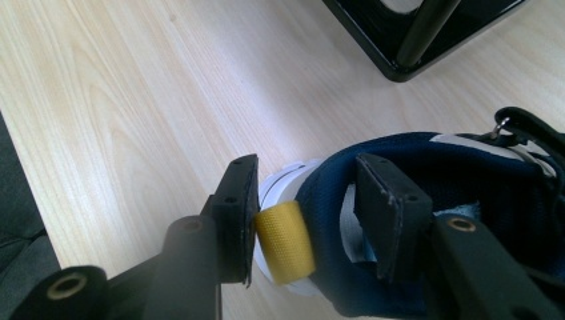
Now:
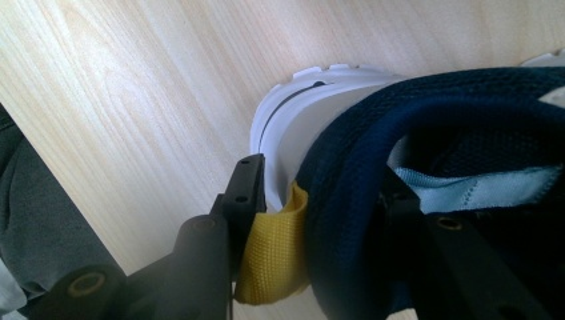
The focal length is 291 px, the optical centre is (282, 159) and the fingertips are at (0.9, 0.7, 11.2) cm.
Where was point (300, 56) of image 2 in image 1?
[287, 155]
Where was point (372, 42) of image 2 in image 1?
[338, 143]
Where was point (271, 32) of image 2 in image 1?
[265, 140]
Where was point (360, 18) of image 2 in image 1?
[327, 129]
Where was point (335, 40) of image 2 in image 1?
[311, 143]
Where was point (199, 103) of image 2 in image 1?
[207, 194]
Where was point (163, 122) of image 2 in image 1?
[175, 210]
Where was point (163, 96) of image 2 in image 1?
[178, 190]
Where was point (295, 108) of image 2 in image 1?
[286, 181]
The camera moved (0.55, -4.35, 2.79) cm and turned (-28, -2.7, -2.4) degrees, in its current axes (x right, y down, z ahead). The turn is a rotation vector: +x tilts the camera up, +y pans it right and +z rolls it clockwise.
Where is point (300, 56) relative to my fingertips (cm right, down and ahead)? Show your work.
In image 1: (287, 155)
Lens distortion: small
Corrected for the turn = (287, 155) rotated by (28, 2.7, 2.4) degrees = (306, 0)
Parallax in y = 0 − 56 = -56 px
Pixels from centre = 0 − 159 = -159 px
Depth = (focal length × move down − pixels from centre × move ahead) ÷ parallax = (291 × (-4.35) − (-159) × 2.79) ÷ (-56) = (-1265.85 − (-443.61)) ÷ (-56) = -822.24 ÷ (-56) = 14.7 cm
Right of the camera = (x − centre x) × depth ÷ focal length = (300 − 282) × 14.7 ÷ 291 = 0.9 cm
Down from the camera = (y − centre y) × depth ÷ focal length = (56 − 159) × 14.7 ÷ 291 = -5.2 cm
From the fingertips = (right, down, depth) − fingertips = (0.9, -5.2, 14.7) − (0.9, 0.7, 11.2) = (0.0, -5.9, 3.5) cm
Would closing now pinch that exact spot? no
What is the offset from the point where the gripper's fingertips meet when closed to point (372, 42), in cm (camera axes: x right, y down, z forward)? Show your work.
In image 1: (338, 143)
Lens distortion: small
Corrected for the turn = (338, 143) rotated by (28, 2.7, 2.4) degrees = (367, -15)
Parallax in y = -15 − 42 = -57 px
Pixels from centre = -15 − 159 = -174 px
Depth = (focal length × move down − pixels from centre × move ahead) ÷ parallax = (291 × (-4.35) − (-174) × 2.79) ÷ (-57) = (-1265.85 − (-485.46)) ÷ (-57) = -780.39 ÷ (-57) = 13.7 cm
Right of the camera = (x − centre x) × depth ÷ focal length = (372 − 282) × 13.7 ÷ 291 = 4.2 cm
Down from the camera = (y − centre y) × depth ÷ focal length = (42 − 159) × 13.7 ÷ 291 = -5.5 cm
From the fingertips = (right, down, depth) − fingertips = (4.2, -5.5, 13.7) − (0.9, 0.7, 11.2) = (3.3, -6.2, 2.5) cm
Would closing now pinch that exact spot? no
